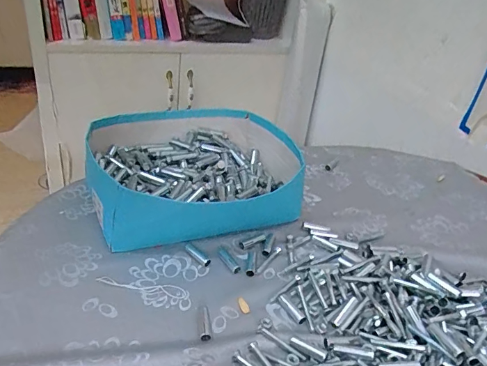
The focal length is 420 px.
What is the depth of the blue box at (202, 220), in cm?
62.0
